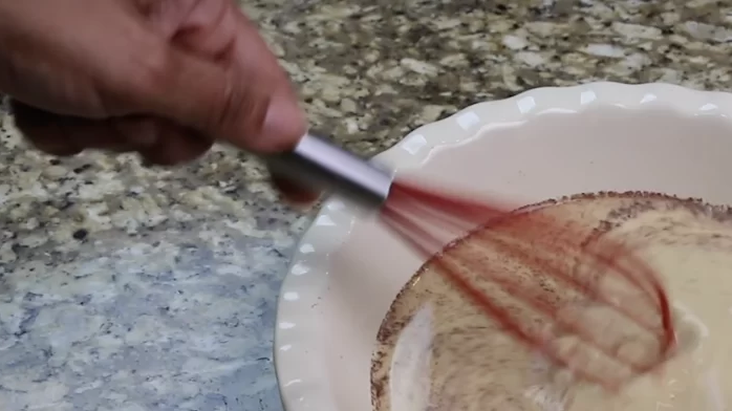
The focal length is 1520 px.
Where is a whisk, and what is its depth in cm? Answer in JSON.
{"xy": [515, 266], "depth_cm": 61.4}
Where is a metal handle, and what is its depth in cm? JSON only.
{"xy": [331, 170], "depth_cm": 50.2}
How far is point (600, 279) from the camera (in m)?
0.606
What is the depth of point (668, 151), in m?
0.617
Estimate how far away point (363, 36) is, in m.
0.740
